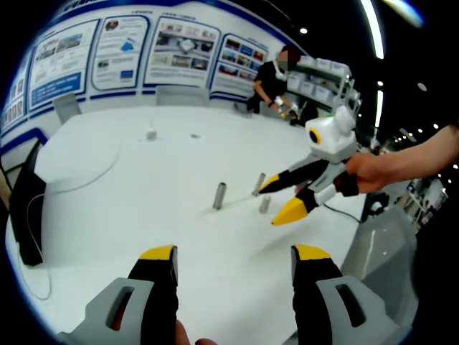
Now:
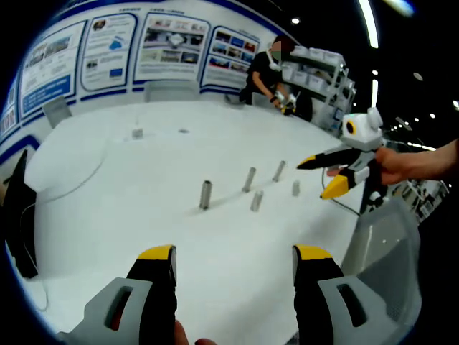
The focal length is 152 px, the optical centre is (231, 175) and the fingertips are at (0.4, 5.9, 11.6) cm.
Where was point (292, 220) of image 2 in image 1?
[297, 224]
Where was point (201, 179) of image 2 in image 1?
[216, 181]
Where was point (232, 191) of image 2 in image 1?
[243, 194]
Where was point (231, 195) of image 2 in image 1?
[242, 197]
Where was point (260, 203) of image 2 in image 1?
[268, 206]
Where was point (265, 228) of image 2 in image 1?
[271, 230]
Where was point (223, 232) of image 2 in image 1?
[234, 231]
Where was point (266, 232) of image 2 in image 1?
[272, 235]
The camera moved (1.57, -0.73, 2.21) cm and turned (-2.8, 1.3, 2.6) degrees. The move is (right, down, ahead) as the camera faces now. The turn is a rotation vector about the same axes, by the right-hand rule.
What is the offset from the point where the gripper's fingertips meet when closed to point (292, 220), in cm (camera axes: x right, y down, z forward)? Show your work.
Match in image 1: (297, 224)
Lens distortion: small
With the camera's turn undone = (297, 224) rotated by (2.8, -1.3, -2.6) degrees = (294, 213)
Disparity in y = 213 − 220 = -7 px, too small to triangulate
Depth by eye ≈ 28.6 cm
Right of the camera ≈ 12.5 cm
Down from the camera ≈ 9.1 cm
From the fingertips = (right, down, depth) − fingertips = (12.5, 9.1, 28.6) − (0.4, 5.9, 11.6) = (12.1, 3.2, 17.0) cm
Between the fingers? no
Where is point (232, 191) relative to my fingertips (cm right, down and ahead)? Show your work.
Match in image 1: (243, 194)
Lens distortion: small
With the camera's turn undone = (243, 194) rotated by (2.8, -1.3, -2.6) degrees = (240, 186)
Disparity in x = 240 − 232 = 8 px, too small to triangulate
Depth by eye ≈ 31.8 cm
Right of the camera ≈ 0.0 cm
Down from the camera ≈ 3.3 cm
From the fingertips = (right, down, depth) − fingertips = (0.0, 3.3, 31.8) − (0.4, 5.9, 11.6) = (-0.4, -2.6, 20.2) cm
Between the fingers? no
